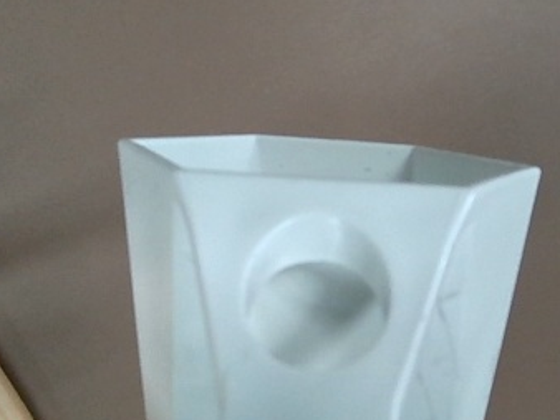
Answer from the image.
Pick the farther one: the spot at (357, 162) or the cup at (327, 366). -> The spot at (357, 162)
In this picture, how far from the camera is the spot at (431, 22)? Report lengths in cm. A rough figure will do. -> 43 cm
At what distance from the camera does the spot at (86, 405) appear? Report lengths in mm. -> 415 mm
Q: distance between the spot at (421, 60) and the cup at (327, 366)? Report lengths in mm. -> 361 mm
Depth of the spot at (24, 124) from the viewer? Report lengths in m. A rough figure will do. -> 0.40 m
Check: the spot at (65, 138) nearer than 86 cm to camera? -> Yes
